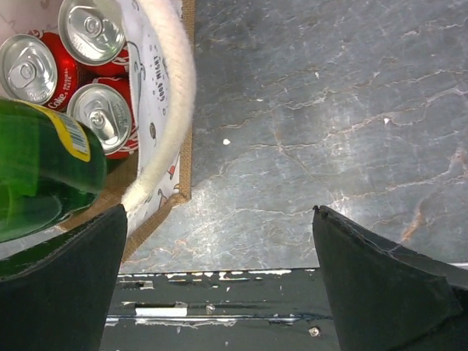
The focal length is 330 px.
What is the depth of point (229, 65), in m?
0.333
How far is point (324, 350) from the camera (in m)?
0.386
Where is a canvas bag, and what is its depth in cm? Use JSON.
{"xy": [0, 7], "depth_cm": 26.1}
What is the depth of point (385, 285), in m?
0.084
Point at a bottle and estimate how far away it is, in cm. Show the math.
Location: (29, 166)
Edges: (28, 104), (28, 234)
Size in pixels = 234 - 104 = 130 px
Actual size ~ 7.4 cm
Distance = focal length * actual size / size in pixels = 330 * 7.4 / 130 = 18.8 cm
